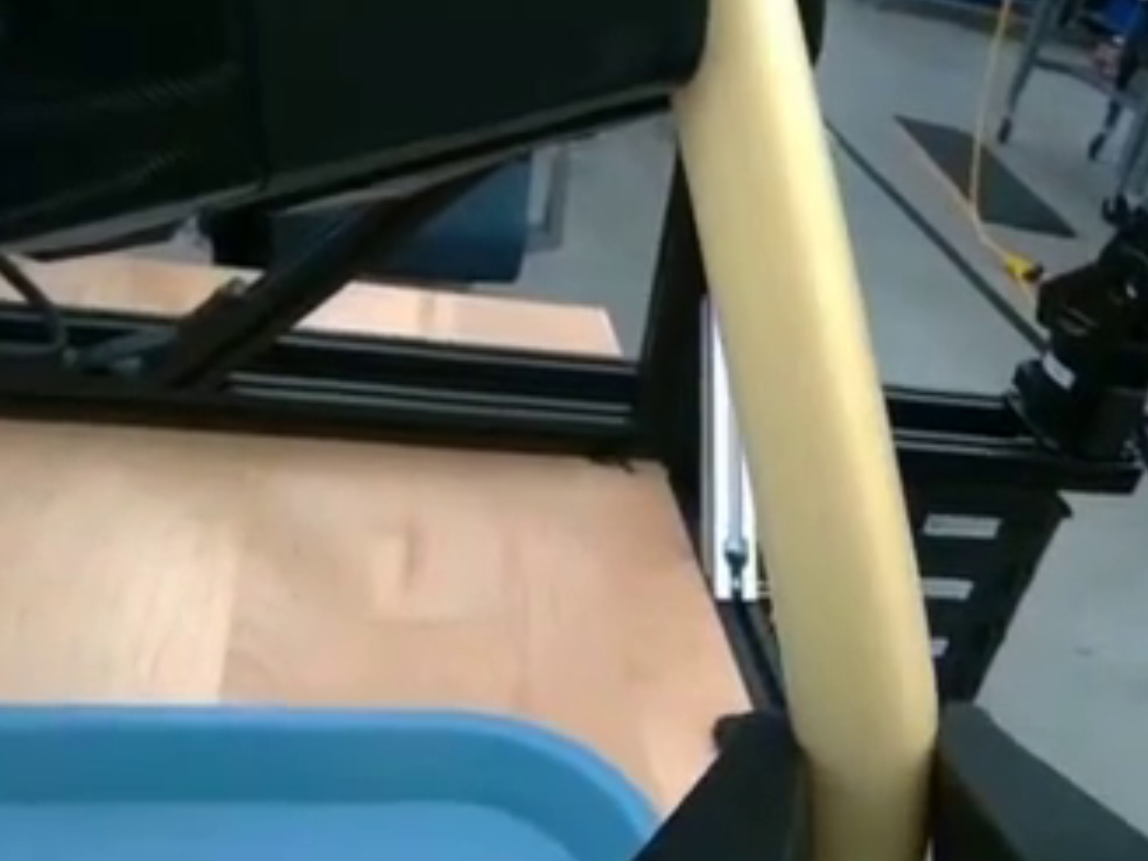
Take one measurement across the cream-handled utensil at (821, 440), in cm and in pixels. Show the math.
Real span ≈ 1.2 cm
Opposite edges: (746, 452), (891, 430)
Apparent span = √((891 − 746)² + (452 − 430)²) = 147 px
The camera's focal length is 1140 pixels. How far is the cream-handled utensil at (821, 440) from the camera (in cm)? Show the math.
Distance from the camera = focal length × real span / apparent span = 1140 × 1.2 / 147 = 9.3 cm
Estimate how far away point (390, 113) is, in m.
0.09
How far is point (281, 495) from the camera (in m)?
0.47
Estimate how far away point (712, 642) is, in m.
0.46
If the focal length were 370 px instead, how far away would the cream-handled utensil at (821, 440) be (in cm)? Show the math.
Distance from the camera = focal length × real span / apparent span = 370 × 1.2 / 147 = 3.0 cm
